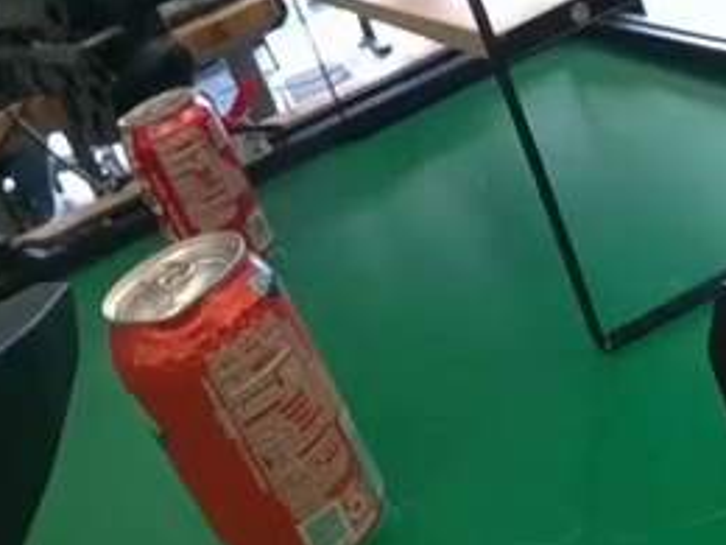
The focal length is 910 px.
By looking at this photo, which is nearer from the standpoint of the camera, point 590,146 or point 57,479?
point 57,479

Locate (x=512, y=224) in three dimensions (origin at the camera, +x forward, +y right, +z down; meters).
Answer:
(0.537, 0.088, -0.029)

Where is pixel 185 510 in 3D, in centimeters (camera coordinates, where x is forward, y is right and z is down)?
(42.4, -8.1, 10.7)

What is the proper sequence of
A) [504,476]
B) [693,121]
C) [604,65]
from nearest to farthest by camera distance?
[504,476]
[693,121]
[604,65]

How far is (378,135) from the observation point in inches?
30.03

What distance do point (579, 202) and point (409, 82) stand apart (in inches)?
11.82

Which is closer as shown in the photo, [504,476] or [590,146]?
[504,476]

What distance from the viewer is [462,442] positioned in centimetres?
39.2

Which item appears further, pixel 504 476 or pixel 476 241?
pixel 476 241

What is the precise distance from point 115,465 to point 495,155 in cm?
32.7

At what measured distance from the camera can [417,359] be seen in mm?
457

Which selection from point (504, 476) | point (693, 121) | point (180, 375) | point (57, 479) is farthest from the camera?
point (693, 121)

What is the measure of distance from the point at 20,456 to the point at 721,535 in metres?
0.268

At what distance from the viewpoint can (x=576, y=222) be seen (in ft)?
1.679

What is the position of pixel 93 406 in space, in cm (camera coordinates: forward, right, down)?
(54.1, -16.0, 7.8)

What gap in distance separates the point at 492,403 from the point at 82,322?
36.5 centimetres

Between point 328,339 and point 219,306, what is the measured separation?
203 mm

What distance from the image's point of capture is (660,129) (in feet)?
1.871

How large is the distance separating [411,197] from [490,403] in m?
0.249

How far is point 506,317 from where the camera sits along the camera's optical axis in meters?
0.458

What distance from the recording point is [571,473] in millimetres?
353

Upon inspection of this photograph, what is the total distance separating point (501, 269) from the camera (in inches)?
19.59

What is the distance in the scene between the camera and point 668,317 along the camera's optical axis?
1.337 feet
